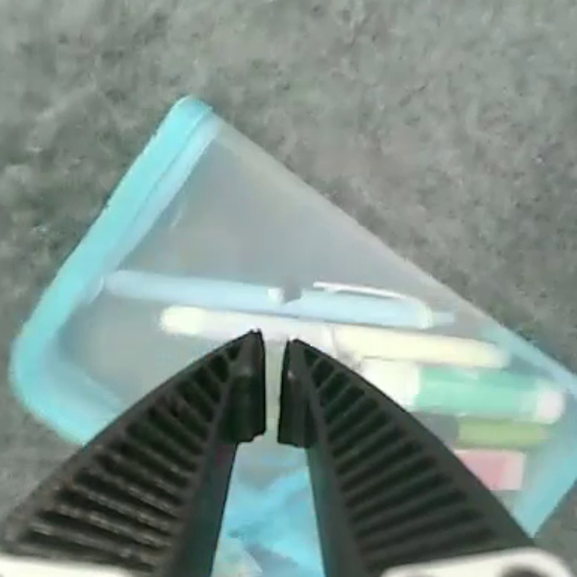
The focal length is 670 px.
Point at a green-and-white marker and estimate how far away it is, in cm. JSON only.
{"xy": [451, 391], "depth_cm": 27.5}
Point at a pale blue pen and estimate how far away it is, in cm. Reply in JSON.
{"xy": [325, 301], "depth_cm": 26.8}
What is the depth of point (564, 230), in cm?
28.9
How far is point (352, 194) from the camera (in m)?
0.278
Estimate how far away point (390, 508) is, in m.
0.090
